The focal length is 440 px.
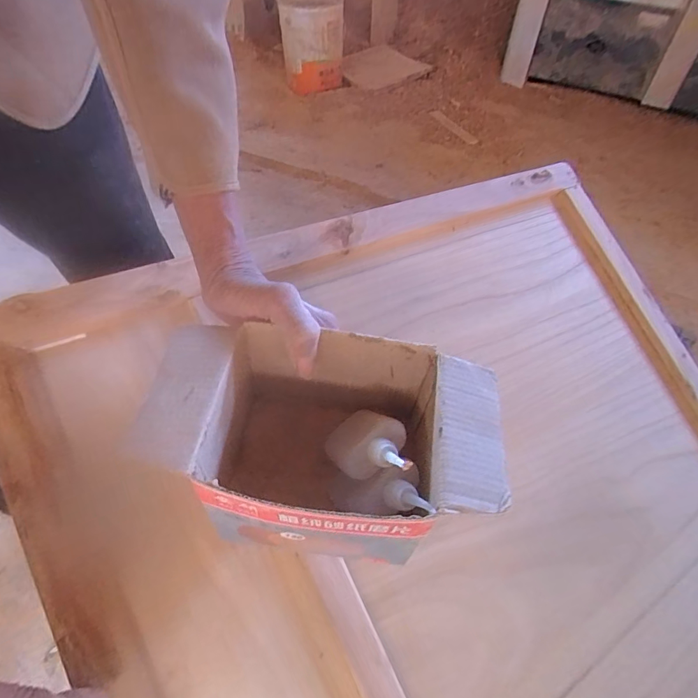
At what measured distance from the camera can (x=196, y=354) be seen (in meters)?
0.264

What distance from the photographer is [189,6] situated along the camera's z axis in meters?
0.272

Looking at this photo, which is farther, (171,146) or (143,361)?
(143,361)

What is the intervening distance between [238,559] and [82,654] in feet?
0.350

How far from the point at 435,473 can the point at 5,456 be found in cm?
28.5

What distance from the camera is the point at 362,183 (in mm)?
1586

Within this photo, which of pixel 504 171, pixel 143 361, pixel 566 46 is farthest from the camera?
pixel 566 46

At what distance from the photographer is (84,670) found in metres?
0.274

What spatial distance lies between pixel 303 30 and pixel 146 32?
2.048m

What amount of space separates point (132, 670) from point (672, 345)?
0.645 m

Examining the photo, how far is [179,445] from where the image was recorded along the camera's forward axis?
22.6 cm

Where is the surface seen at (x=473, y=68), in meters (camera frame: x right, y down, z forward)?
(0.615, -1.388, 2.169)

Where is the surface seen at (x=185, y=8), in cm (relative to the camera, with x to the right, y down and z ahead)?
(-10.0, -20.9, 27.1)

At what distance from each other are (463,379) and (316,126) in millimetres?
1902

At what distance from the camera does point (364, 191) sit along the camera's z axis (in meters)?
1.570

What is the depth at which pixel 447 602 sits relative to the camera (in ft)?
1.210

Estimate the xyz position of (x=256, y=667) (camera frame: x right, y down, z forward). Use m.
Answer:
(-0.066, 0.229, 0.313)

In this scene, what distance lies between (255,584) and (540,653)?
26.1 cm

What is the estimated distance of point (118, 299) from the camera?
354mm

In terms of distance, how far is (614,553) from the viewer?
42.8cm

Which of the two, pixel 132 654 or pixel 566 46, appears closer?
pixel 132 654

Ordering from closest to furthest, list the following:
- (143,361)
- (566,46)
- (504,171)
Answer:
(143,361) < (504,171) < (566,46)

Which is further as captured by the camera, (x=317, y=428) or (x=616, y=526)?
(x=616, y=526)
